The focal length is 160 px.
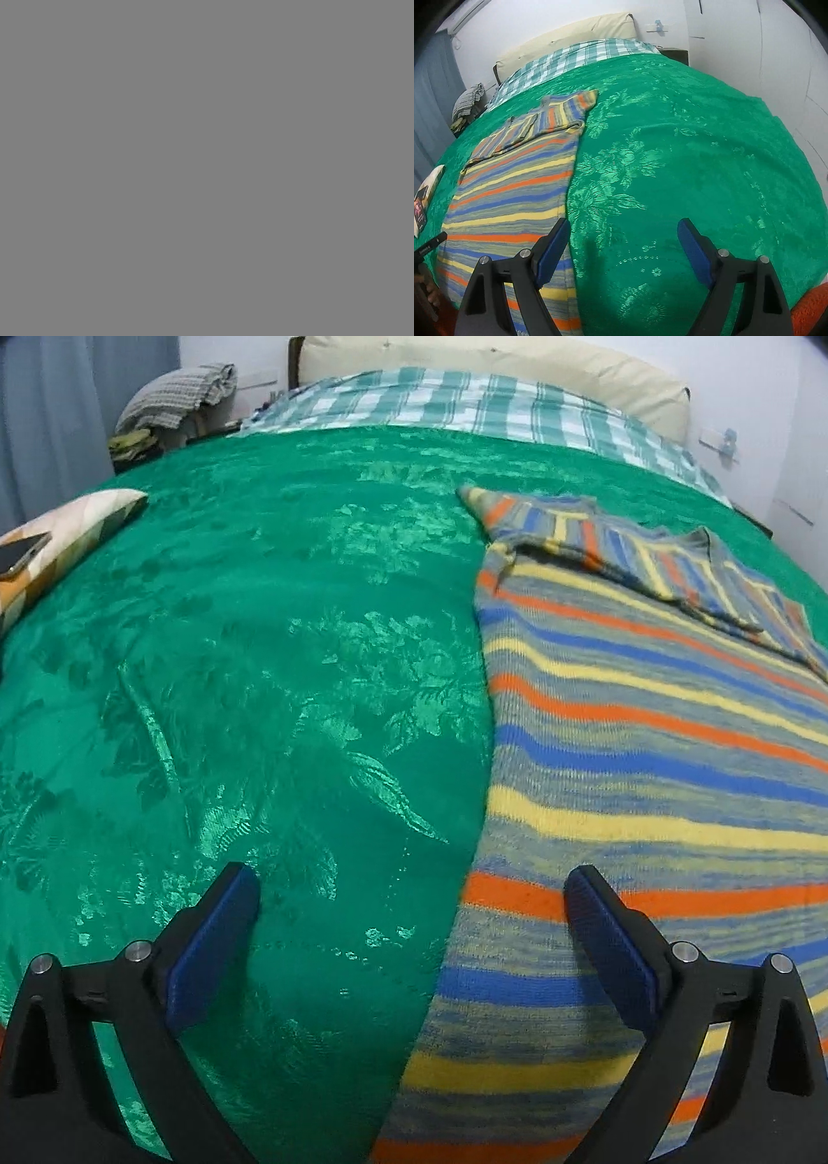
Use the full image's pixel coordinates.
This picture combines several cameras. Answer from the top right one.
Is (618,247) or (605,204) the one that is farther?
(605,204)

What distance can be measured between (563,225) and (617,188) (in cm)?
8.0

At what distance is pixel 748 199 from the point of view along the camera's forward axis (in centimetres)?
12.7

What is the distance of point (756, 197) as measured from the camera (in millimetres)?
124

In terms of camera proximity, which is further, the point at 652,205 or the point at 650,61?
the point at 650,61

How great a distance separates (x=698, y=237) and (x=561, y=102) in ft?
1.35

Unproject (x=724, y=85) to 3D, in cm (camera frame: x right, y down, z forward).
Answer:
(26.1, -23.9, 30.2)

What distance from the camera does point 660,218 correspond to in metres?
0.14

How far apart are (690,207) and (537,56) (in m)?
1.87

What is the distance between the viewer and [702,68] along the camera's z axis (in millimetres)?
1288

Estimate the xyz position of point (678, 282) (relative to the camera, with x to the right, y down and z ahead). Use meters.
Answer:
(0.044, 0.084, 0.101)

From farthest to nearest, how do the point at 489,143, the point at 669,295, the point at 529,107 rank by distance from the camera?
the point at 529,107 → the point at 489,143 → the point at 669,295

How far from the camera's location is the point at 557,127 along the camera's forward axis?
27.1 cm

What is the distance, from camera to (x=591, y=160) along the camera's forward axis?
209 millimetres

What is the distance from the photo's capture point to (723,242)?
11.2 centimetres

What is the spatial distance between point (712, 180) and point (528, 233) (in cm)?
20.7

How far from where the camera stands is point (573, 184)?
0.608ft
